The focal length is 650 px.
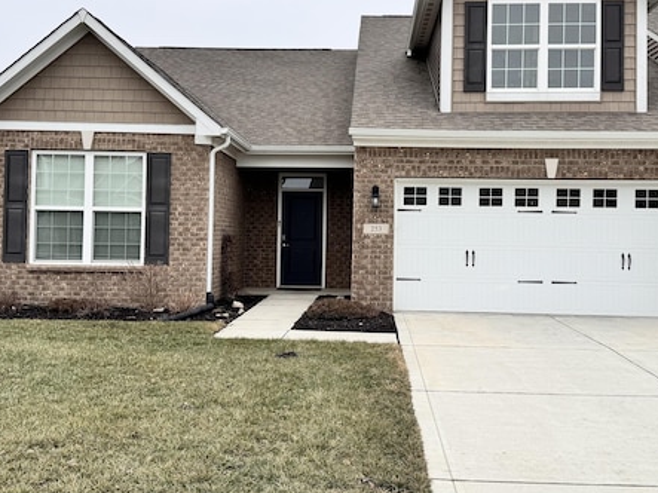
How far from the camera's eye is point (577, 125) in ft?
35.7

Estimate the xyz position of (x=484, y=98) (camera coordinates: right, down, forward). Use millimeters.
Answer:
(2804, -2657, 11533)

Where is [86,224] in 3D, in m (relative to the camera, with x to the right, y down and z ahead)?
(-4.12, -0.37, 11.22)

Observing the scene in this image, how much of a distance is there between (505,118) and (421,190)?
77.4 inches

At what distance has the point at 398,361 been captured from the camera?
24.5 feet

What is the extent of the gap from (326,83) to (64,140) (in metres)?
6.74

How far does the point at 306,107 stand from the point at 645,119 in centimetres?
702

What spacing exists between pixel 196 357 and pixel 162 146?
4895mm

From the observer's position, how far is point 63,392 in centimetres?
600

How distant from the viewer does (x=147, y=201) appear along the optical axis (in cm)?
1115

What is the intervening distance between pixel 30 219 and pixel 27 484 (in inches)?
322

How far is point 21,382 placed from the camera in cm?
633

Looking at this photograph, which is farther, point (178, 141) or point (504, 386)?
point (178, 141)

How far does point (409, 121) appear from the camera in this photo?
1124cm

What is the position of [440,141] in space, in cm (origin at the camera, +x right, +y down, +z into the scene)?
(189, -178, 1095)

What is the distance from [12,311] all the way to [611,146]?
1027 cm

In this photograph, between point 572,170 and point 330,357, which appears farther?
point 572,170

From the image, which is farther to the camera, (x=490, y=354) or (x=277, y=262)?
(x=277, y=262)

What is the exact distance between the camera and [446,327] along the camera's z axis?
390 inches

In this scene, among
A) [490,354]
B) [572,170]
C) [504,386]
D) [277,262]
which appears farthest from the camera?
[277,262]

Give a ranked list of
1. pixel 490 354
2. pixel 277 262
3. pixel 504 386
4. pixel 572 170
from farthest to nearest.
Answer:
pixel 277 262 > pixel 572 170 > pixel 490 354 > pixel 504 386

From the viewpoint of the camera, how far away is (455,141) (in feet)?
35.8

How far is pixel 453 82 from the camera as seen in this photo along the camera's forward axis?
38.1 feet
